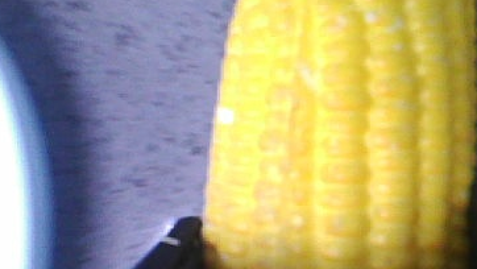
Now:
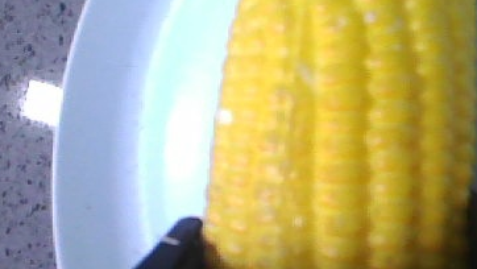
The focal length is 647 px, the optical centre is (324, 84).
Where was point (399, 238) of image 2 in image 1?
moved
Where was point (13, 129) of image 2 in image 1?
out of view
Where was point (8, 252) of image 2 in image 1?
out of view
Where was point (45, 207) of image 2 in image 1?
out of view
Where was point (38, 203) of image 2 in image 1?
out of view
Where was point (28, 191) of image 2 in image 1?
out of view
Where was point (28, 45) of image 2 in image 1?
out of view
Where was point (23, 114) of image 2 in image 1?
out of view
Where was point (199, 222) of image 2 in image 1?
on the gripper
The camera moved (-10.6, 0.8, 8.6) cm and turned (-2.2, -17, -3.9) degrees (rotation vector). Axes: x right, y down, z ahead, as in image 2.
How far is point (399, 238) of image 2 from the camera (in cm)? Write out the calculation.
Same point in image 1: it moved, so can't triangulate
Estimated depth ≈ 9.6 cm
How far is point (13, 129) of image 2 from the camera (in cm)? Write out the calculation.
Same point in image 1: out of view, so can't triangulate
Estimated depth ≈ 22.7 cm
